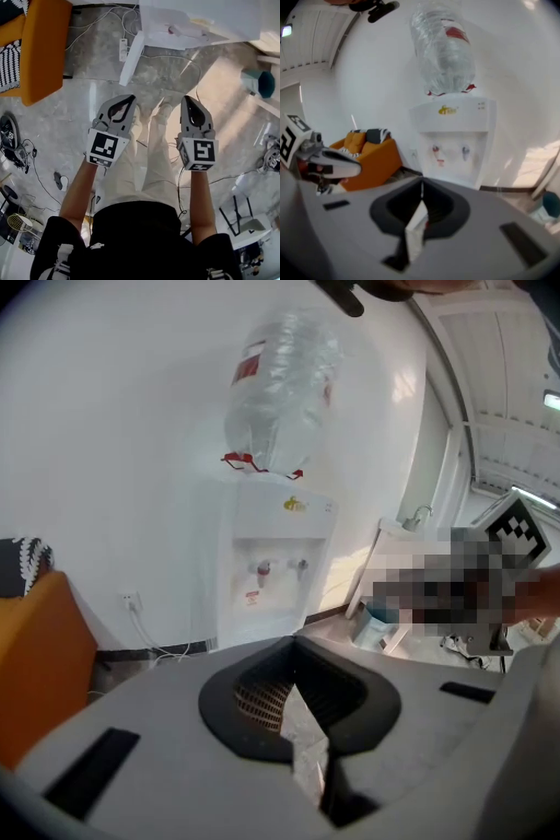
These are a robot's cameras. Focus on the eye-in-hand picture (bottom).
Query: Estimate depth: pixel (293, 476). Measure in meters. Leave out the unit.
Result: 0.435
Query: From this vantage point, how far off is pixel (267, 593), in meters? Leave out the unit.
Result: 0.437
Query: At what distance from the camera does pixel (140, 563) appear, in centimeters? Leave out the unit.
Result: 48.0
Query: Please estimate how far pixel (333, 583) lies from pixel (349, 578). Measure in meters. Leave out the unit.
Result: 0.167
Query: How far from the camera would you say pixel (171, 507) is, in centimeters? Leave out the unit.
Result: 45.6
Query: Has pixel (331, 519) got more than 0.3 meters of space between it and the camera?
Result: Yes
